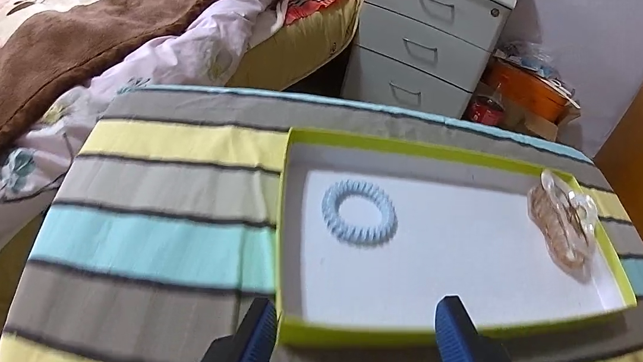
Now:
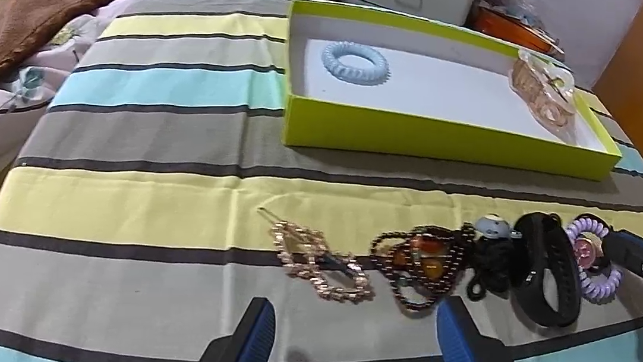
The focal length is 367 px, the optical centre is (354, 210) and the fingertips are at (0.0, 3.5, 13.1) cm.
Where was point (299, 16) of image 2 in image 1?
[298, 145]
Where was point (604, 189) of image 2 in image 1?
[613, 333]
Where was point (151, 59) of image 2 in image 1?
[134, 200]
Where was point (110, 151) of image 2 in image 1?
[99, 339]
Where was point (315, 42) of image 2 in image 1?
[315, 177]
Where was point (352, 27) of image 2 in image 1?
[357, 157]
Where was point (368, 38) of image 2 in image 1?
[375, 166]
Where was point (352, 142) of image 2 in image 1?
[348, 344]
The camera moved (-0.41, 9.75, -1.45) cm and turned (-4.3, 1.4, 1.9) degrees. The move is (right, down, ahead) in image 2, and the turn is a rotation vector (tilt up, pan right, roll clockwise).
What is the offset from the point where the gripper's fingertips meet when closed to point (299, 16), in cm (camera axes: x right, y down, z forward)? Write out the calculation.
In image 1: (298, 145)
Lens distortion: too large to triangulate
Depth by eye ≈ 27.6 cm
Right of the camera ≈ -4.6 cm
Down from the camera ≈ -16.4 cm
From the fingertips = (right, down, depth) - fingertips = (-4.6, -16.4, 27.6) - (0.0, 3.5, 13.1) = (-4.6, -19.9, 14.5) cm
Between the fingers? no
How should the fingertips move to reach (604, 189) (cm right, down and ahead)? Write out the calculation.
In image 1: (613, 333)
Lens distortion: too large to triangulate
Depth by eye ≈ 26.9 cm
Right of the camera ≈ 22.2 cm
Down from the camera ≈ -1.8 cm
From the fingertips = (right, down, depth) - fingertips = (22.2, -1.8, 26.9) - (0.0, 3.5, 13.1) = (22.2, -5.3, 13.8) cm
Between the fingers? no
